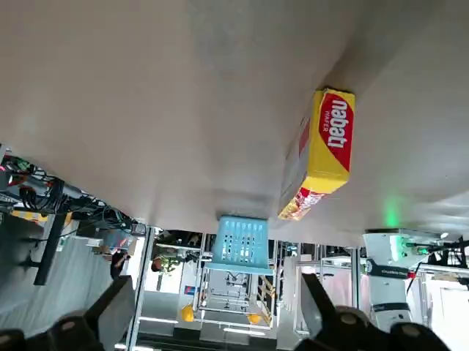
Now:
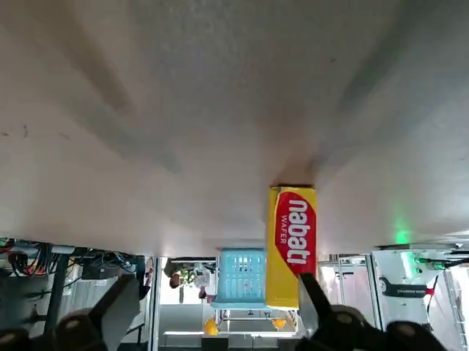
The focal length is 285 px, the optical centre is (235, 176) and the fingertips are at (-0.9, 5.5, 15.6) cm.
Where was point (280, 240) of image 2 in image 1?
[323, 128]
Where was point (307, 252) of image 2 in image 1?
[344, 139]
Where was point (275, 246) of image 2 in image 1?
[319, 133]
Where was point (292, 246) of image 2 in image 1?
[332, 134]
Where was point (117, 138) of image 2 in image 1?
out of view
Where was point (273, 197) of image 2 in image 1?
[318, 98]
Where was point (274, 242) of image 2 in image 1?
[318, 129]
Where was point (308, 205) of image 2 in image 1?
[347, 105]
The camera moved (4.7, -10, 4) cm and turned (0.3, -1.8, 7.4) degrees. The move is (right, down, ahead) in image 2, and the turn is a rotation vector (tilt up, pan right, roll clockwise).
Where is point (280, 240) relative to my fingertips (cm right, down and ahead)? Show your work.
In image 1: (323, 128)
Lens distortion: small
Without the rotation = (323, 128) rotated by (-0.3, 1.8, -7.4) degrees = (326, 117)
Parallax in y = 117 - 240 = -123 px
Pixels from centre = 117 - 176 = -59 px
Depth = (focal length * move down - pixels from centre * move ahead) / parallax = (285 * (-10) - (-59) * 4) / (-123) = (-2850 - (-236)) / (-123) = -2614 / (-123) = 21.3 cm
Right of the camera = (x - centre x) * depth / focal length = (280 - 235) * 21.3 / 285 = 3.4 cm
Down from the camera = (y - centre y) * depth / focal length = (240 - 176) * 21.3 / 285 = 4.8 cm
Offset = (right, down, depth) - fingertips = (3.4, 4.8, 21.3) - (-0.9, 5.5, 15.6) = (4.3, -0.7, 5.7) cm
Between the fingers? no
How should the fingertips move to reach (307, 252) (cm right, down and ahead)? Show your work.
In image 1: (344, 139)
Lens distortion: small
Without the rotation = (344, 139) rotated by (-0.3, 1.8, -7.4) degrees = (349, 126)
Parallax in y = 126 - 252 = -126 px
Pixels from centre = 126 - 176 = -50 px
Depth = (focal length * move down - pixels from centre * move ahead) / parallax = (285 * (-10) - (-50) * 4) / (-126) = (-2850 - (-200)) / (-126) = -2650 / (-126) = 21.0 cm
Right of the camera = (x - centre x) * depth / focal length = (307 - 235) * 21.0 / 285 = 5.3 cm
Down from the camera = (y - centre y) * depth / focal length = (252 - 176) * 21.0 / 285 = 5.6 cm
Offset = (right, down, depth) - fingertips = (5.3, 5.6, 21.0) - (-0.9, 5.5, 15.6) = (6.2, 0.1, 5.4) cm
Between the fingers? no
